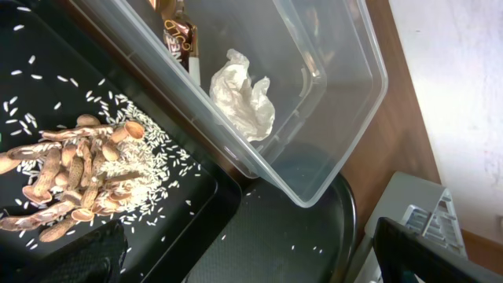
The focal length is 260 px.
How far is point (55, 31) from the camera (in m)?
0.195
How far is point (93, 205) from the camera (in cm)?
22.0
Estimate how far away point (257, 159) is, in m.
0.207
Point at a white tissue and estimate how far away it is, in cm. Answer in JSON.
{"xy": [244, 102], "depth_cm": 25.3}
